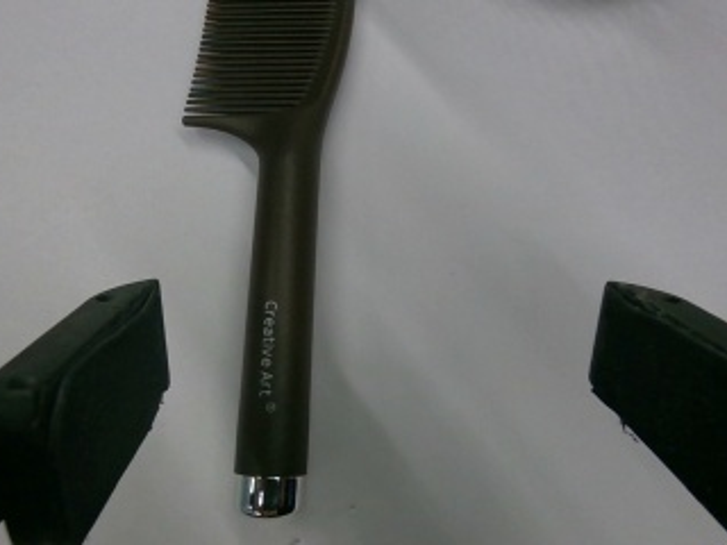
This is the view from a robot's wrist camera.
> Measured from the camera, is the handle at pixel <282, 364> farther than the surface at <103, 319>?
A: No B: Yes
B
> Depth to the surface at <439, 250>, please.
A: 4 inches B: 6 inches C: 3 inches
B
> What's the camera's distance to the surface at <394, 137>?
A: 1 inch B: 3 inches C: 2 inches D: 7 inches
D
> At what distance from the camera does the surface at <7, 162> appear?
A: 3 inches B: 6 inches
B
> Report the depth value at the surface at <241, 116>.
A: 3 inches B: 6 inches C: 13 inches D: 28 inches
B
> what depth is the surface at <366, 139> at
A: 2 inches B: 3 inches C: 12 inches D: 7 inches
D
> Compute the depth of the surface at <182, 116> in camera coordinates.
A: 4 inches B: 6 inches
B
